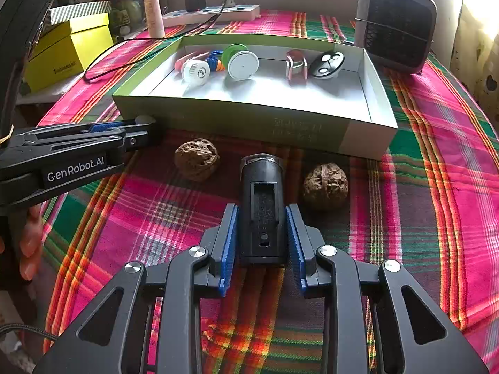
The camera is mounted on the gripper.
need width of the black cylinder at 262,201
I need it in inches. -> approx. 1.0 in
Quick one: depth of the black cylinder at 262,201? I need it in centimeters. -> approx. 11.2 cm
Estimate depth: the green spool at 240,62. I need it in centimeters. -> approx. 20.6 cm
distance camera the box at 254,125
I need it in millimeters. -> approx. 154 mm
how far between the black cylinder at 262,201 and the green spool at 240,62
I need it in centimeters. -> approx. 15.5 cm
